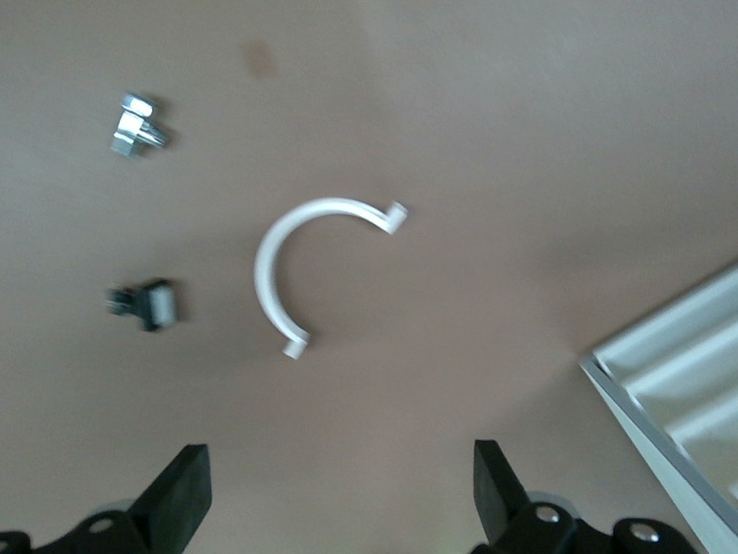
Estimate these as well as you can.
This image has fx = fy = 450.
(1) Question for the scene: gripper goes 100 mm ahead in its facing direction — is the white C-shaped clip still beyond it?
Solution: yes
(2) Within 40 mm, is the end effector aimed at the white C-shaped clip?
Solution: no
